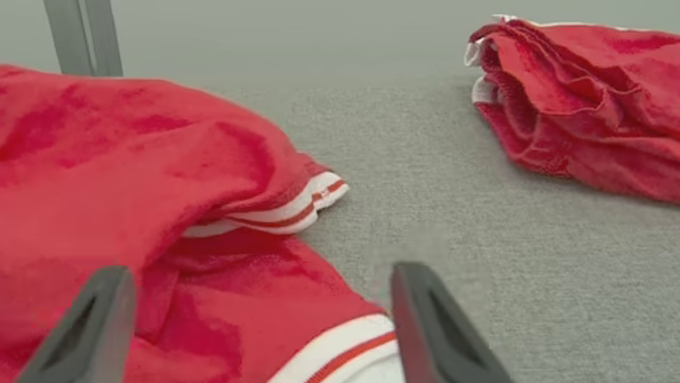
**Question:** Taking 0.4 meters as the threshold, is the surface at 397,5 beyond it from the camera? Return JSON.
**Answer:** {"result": true}

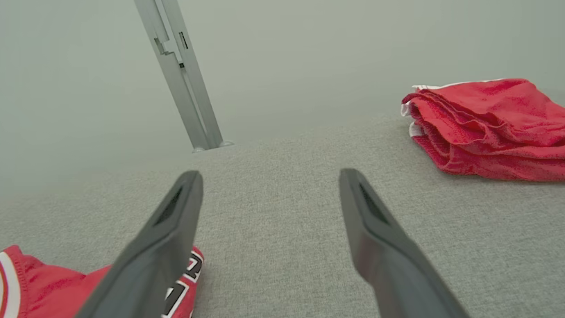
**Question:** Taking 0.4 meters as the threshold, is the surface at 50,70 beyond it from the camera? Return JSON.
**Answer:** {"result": true}

